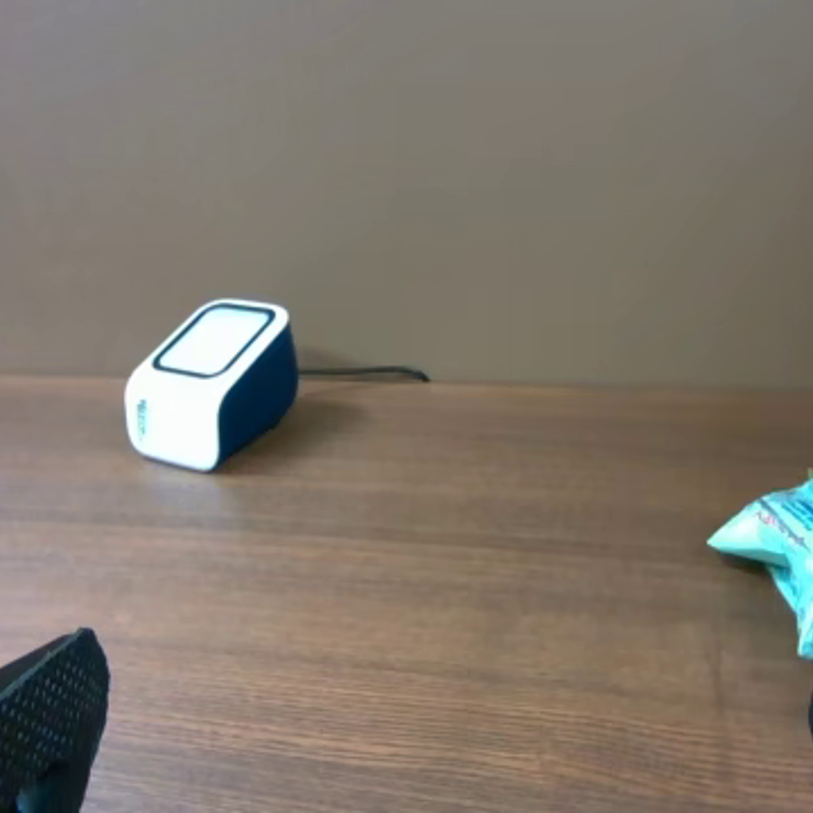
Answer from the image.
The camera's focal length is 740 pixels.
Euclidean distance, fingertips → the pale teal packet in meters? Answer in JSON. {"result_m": 0.315}
